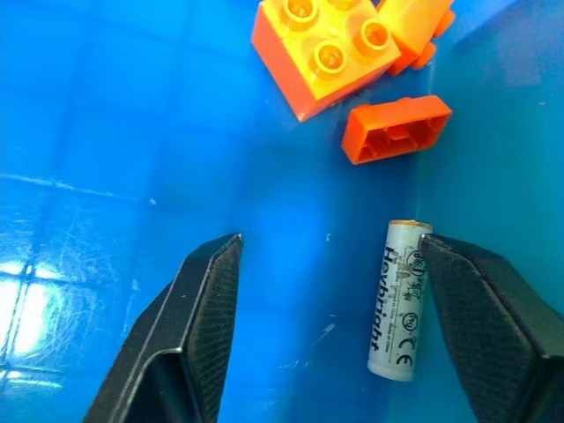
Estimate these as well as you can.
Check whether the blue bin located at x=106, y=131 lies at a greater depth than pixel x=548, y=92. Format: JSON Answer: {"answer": true}
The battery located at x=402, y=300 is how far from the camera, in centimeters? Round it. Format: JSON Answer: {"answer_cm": 11}
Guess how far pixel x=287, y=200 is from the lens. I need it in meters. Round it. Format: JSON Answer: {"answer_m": 0.12}
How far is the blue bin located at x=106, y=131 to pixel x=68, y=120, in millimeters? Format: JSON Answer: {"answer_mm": 12}
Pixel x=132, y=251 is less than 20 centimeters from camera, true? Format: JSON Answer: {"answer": true}
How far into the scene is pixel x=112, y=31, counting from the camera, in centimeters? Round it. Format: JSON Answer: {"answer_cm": 12}
